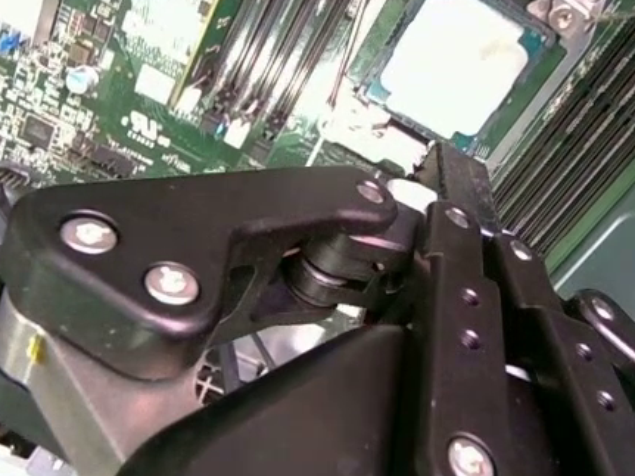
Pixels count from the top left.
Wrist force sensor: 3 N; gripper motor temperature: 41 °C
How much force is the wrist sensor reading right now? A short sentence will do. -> The wrist force sensor reads 3 N.
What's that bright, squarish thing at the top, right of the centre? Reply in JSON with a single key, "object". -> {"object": "processor"}
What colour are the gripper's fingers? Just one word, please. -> Black
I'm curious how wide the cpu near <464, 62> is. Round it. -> roughly 0.04 m
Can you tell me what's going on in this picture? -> A dark robot gripper with metal screws is held over a computer's insides, with electronic components and rows of slots in view.
